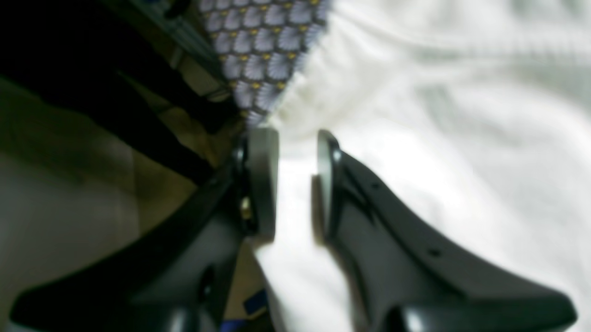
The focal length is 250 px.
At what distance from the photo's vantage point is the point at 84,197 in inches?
50.45

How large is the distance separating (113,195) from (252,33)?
5.095 feet

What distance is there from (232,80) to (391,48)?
13.8 cm

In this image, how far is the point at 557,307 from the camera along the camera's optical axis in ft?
0.135

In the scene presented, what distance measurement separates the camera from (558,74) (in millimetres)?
129

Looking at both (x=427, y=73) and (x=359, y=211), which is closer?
(x=359, y=211)

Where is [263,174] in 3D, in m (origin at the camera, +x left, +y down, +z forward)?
(0.012, 0.003, 0.091)

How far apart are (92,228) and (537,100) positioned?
161.7 centimetres

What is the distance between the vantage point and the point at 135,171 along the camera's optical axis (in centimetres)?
155.5

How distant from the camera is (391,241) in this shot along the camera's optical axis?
64 millimetres

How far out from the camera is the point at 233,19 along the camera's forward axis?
0.262 meters

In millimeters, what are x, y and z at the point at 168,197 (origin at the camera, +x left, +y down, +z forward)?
(689, 167, 1370)

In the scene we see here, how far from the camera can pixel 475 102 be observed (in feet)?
0.470

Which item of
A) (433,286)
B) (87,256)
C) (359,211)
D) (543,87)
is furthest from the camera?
(87,256)

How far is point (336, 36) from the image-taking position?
0.186 meters

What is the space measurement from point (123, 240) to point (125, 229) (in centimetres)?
6.6

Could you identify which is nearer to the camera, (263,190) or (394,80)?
(263,190)

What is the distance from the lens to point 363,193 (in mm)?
80

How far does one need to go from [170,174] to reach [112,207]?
349 millimetres

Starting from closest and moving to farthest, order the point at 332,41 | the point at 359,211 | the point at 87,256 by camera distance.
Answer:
1. the point at 359,211
2. the point at 332,41
3. the point at 87,256

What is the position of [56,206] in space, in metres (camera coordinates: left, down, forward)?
(1.111, 0.186, 1.160)

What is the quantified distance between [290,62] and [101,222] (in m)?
1.507

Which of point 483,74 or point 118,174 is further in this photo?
point 118,174
